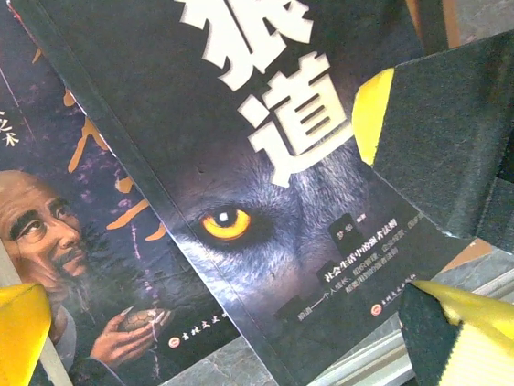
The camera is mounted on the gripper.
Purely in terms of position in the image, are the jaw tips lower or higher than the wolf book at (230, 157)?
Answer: lower
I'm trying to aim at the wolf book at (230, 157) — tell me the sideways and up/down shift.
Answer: right 4 mm, then up 10 mm
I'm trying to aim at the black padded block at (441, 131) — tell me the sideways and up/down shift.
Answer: right 64 mm, then up 36 mm
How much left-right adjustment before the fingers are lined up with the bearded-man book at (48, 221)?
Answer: left 68 mm
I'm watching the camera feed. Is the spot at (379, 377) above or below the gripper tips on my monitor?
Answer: below
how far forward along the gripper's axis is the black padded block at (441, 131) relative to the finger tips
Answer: 31 mm
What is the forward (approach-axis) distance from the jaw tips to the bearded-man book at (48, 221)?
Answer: 46 mm
